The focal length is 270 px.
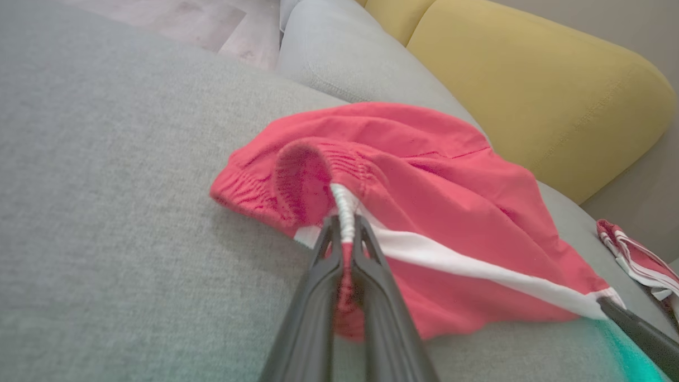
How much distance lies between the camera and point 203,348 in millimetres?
103

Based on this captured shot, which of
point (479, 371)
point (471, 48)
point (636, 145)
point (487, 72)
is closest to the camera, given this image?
point (479, 371)

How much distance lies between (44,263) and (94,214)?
27 millimetres

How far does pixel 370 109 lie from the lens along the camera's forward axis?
21.9cm

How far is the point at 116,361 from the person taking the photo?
9.0 centimetres

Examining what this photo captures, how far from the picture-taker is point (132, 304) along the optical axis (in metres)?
0.103

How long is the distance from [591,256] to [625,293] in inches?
2.06

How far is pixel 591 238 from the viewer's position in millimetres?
381

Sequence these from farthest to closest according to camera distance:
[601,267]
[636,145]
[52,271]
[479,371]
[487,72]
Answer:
[487,72] → [636,145] → [601,267] → [479,371] → [52,271]

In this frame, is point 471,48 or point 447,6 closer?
point 471,48

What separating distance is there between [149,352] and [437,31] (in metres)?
1.508

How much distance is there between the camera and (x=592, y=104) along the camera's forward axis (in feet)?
1.978

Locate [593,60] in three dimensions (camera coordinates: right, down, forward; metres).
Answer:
(0.602, -0.312, 0.622)

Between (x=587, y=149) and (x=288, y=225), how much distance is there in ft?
2.727

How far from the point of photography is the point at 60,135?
141 mm

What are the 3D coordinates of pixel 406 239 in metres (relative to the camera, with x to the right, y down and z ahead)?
(0.030, 0.022, 0.121)

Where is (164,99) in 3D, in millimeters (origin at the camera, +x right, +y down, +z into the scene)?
(-125, -66, 198)

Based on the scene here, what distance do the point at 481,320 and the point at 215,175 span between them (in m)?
0.181

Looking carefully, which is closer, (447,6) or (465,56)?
(465,56)

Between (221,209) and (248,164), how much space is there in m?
0.029

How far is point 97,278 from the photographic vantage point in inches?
4.09

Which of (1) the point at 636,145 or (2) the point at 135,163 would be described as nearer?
(2) the point at 135,163

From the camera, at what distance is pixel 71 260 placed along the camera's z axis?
104mm
